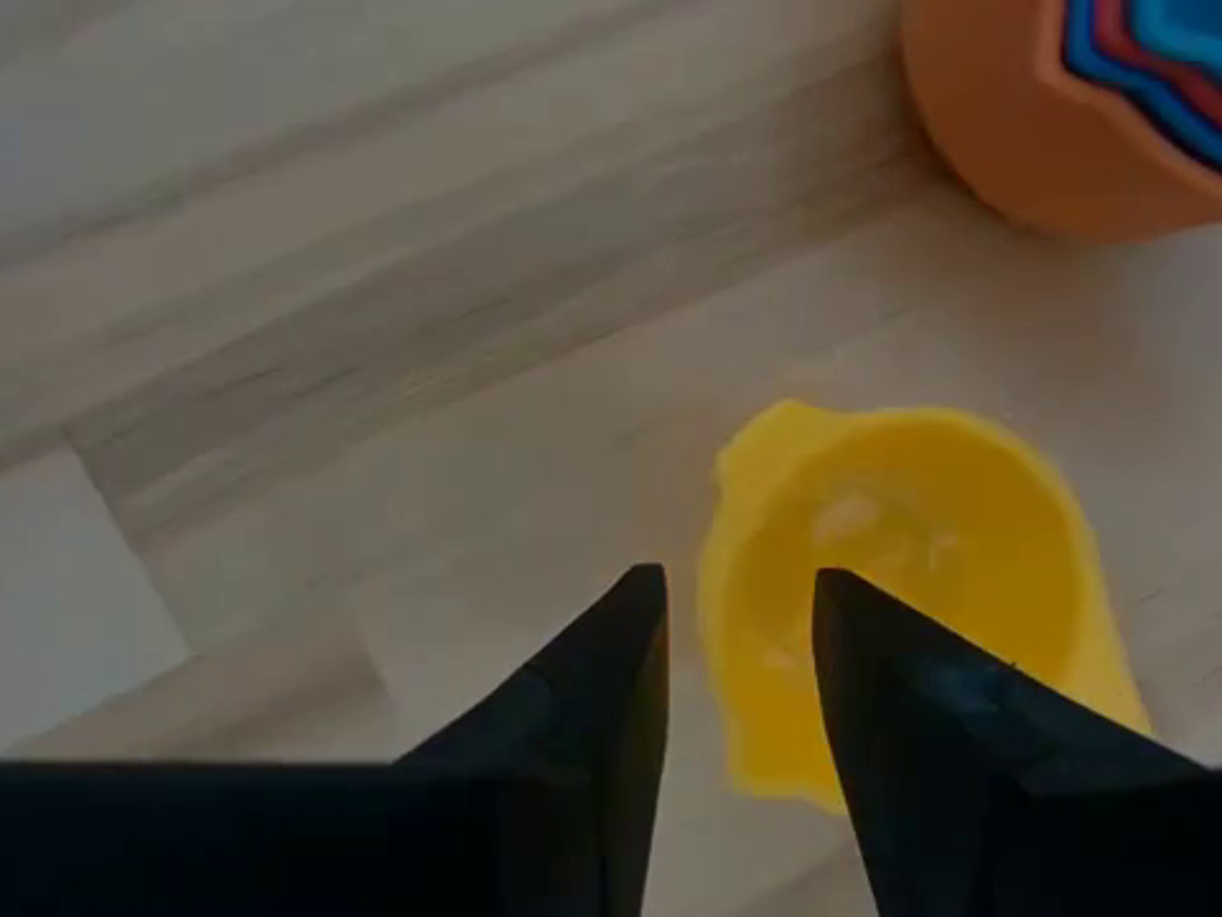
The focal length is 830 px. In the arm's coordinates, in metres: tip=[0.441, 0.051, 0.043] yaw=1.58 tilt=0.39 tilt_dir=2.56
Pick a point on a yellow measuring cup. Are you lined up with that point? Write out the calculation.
Yellow measuring cup: pixel (912, 497)
Going straight down, the gripper lands at: (719, 587)
Gap right in the image ≈ 0.040 m
Gap up in the image ≈ 0.012 m
Image right, in the arm's axes = (cos(yaw), sin(yaw)) = (cos(1.58), sin(1.58)) = (-0.009, 1.000)
Image up, in the arm's axes = (-sin(yaw), cos(yaw)) = (-1.000, -0.009)
Move = gap right * image right + gap up * image up = 0.040 * (-0.009, 1.000) + 0.012 * (-1.000, -0.009) = (-0.012, 0.040) m
Goal = tip + move = (0.441, 0.051) + (-0.012, 0.040) = (0.429, 0.091) m
Length of the move = sqrt((-0.012)^2 + 0.040^2) = 0.042 m
Lined up (within 0.02 m)? 0.042 >= 0.02, so no
